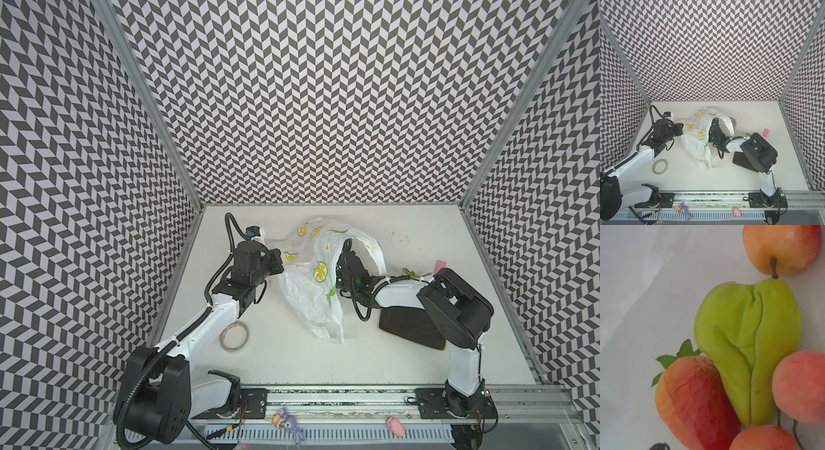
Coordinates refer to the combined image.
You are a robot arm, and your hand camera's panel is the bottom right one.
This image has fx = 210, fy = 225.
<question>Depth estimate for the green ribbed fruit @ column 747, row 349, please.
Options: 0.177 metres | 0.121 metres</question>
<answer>0.121 metres</answer>
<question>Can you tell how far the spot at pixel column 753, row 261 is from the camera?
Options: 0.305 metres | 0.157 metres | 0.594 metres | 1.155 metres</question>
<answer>0.157 metres</answer>
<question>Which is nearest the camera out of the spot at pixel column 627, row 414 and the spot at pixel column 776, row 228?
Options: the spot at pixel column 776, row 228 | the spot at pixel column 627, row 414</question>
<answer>the spot at pixel column 776, row 228</answer>
